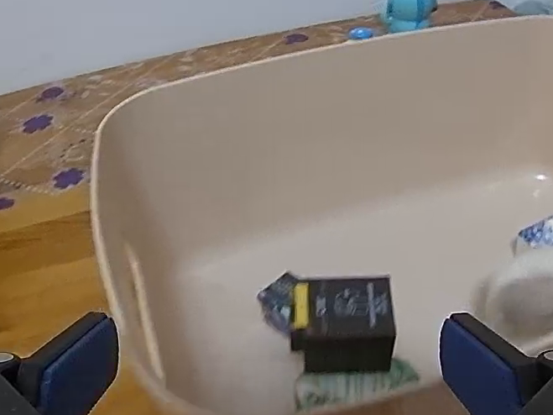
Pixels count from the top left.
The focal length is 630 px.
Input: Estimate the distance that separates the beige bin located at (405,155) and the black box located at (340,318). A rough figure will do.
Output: approximately 0.14 metres
